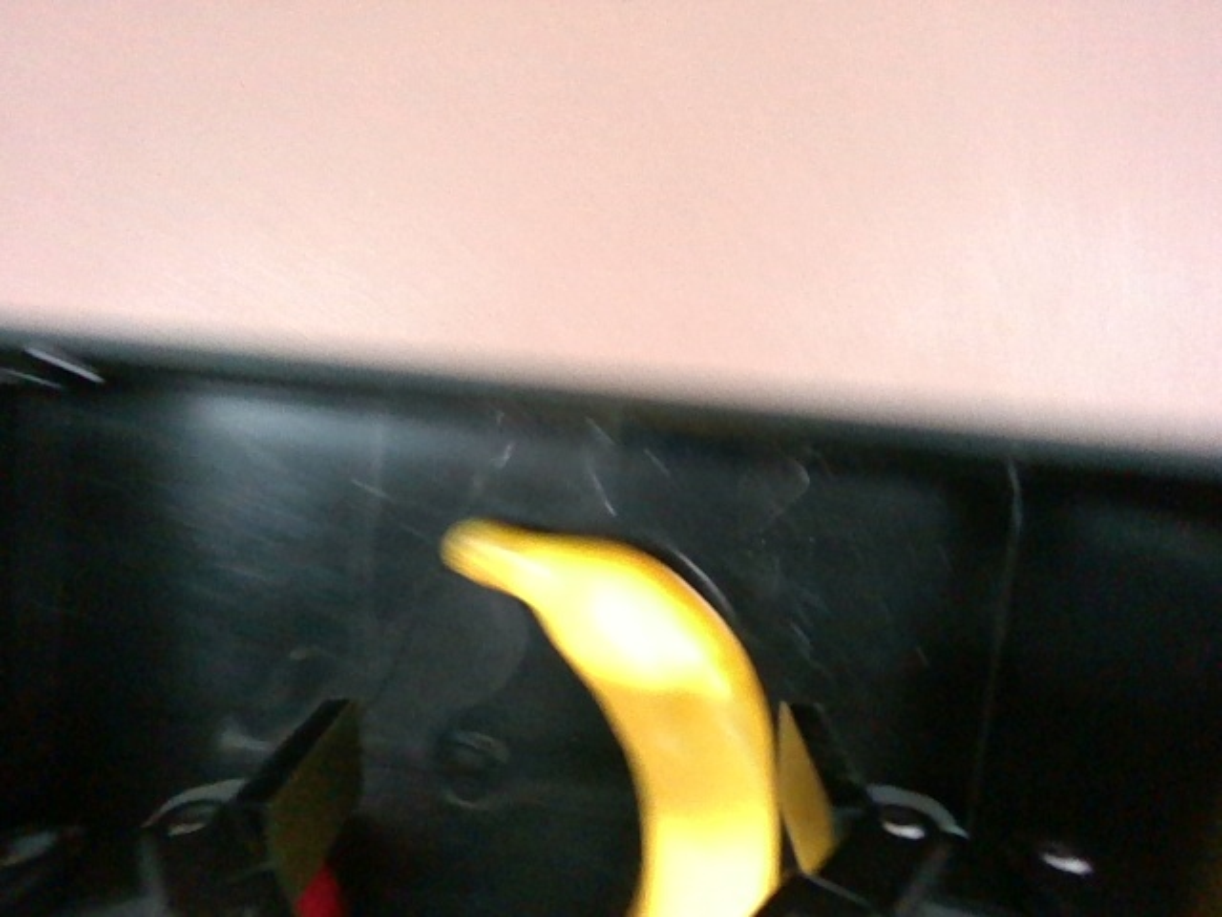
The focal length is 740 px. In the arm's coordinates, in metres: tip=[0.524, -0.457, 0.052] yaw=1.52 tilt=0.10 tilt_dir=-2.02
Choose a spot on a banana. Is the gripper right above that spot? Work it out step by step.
Banana: pixel (663, 667)
Going straight down, the gripper lands at: (589, 695)
Gap right in the picture ≈ 0.020 m
Gap up in the picture ≈ 0.010 m
Picture right, in the arm's axes = (cos(yaw), sin(yaw)) = (cos(1.52), sin(1.52)) = (0.051, 0.999)
Picture up, in the arm's axes = (-sin(yaw), cos(yaw)) = (-0.999, 0.051)
Move = gap right * picture right + gap up * picture up = 0.020 * (0.051, 0.999) + 0.010 * (-0.999, 0.051) = (-0.009, 0.020) m
Goal = tip + move = (0.524, -0.457) + (-0.009, 0.020) = (0.515, -0.437) m
Distance to move = sqrt((-0.009)^2 + 0.020^2) = 0.022 m
Lined up (within 0.02 m)? 0.022 >= 0.02, so no
